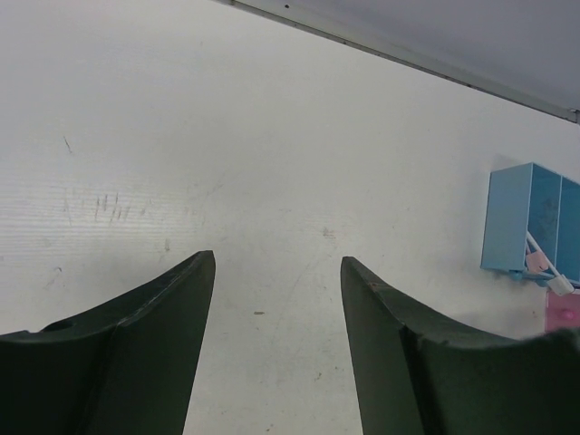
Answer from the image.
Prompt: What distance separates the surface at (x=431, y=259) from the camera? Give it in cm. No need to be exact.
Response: Roughly 53 centimetres.

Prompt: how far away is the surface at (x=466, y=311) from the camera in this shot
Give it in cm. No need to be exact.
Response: 55 centimetres or so.

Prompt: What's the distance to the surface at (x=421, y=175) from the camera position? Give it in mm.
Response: Looks like 529 millimetres.

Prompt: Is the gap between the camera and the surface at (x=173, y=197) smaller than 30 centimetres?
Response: nope

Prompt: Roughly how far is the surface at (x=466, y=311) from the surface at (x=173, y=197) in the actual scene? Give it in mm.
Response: I'd say 468 millimetres.

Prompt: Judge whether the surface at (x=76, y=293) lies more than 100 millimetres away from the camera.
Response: yep

